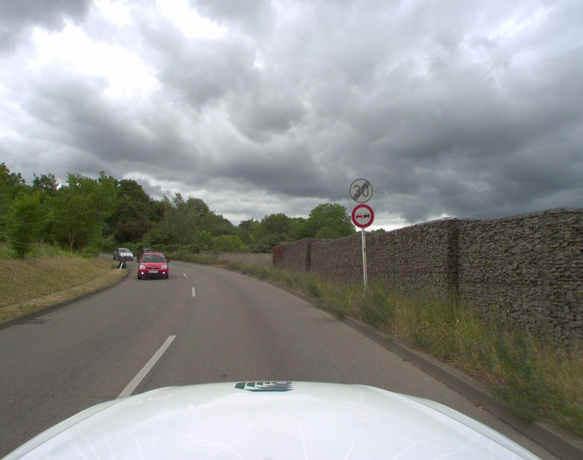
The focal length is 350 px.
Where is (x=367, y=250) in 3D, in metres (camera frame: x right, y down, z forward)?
(2.14, 0.61, 10.43)

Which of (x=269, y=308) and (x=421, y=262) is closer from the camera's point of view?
(x=421, y=262)

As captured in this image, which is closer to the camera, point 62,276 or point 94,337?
point 94,337

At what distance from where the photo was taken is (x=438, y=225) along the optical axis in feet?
23.6

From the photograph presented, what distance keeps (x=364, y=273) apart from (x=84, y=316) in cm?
771

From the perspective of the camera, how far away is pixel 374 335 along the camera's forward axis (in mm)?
6085

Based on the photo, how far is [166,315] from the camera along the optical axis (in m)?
8.45

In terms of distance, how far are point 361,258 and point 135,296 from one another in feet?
25.8

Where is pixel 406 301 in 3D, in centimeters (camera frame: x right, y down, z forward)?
(193, 123, 616)

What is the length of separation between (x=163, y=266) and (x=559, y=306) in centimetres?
1868

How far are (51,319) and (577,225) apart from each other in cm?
990

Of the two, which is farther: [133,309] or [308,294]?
[308,294]

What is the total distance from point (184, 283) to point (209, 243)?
51.6 m

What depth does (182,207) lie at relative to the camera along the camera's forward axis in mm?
61255

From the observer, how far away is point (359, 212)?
346 inches

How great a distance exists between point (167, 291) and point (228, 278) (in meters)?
6.02

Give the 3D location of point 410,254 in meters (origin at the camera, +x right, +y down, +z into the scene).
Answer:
(2.62, 0.57, 8.14)

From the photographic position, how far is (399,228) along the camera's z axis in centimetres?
866

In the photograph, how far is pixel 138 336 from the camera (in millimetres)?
6212

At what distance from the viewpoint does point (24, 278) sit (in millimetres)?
11817

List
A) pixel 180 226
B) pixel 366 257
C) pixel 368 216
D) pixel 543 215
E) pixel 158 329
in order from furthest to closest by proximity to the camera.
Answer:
1. pixel 180 226
2. pixel 366 257
3. pixel 368 216
4. pixel 158 329
5. pixel 543 215

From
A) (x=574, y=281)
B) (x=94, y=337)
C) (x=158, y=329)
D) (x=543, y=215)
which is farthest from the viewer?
(x=158, y=329)

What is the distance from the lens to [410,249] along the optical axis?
8.16m
